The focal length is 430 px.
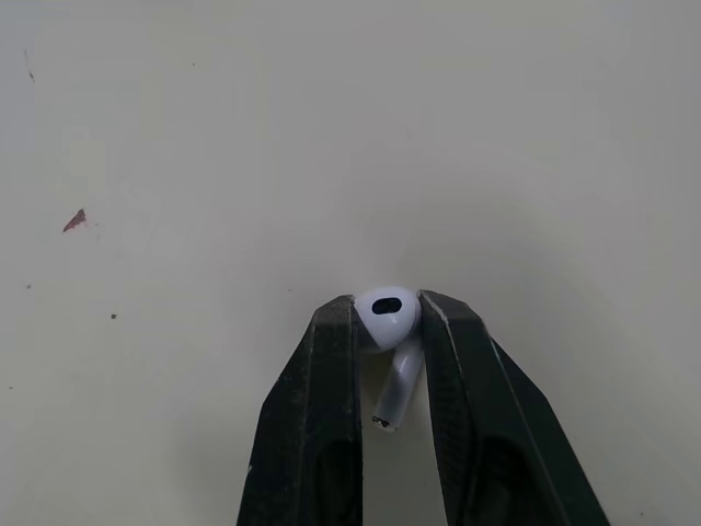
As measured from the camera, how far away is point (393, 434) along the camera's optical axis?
0.097 m

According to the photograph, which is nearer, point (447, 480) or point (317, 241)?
point (447, 480)

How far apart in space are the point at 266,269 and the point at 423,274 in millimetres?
40

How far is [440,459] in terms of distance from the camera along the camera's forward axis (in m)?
0.075

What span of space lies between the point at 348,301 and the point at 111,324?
65 millimetres

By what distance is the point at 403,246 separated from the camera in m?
0.110

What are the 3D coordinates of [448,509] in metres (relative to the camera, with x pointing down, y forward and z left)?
(0.041, 0.072, -0.017)

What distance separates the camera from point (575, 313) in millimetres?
106

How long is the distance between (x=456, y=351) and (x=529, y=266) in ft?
0.165

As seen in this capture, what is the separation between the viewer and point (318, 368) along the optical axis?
6.8 cm

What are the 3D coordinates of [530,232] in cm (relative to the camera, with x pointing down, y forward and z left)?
(-0.9, 11.2, -4.8)

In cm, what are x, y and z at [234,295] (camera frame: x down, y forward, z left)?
(0.7, 10.7, 2.9)

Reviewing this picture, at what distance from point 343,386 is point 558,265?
0.241 feet

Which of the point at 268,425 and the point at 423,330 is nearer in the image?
the point at 268,425

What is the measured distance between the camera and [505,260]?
10.9cm

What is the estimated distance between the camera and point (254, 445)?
0.202ft

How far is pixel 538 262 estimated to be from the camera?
11.0 centimetres

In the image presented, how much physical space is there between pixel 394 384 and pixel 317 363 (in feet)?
0.104

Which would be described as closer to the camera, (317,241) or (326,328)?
(326,328)

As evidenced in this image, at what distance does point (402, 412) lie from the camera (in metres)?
0.095
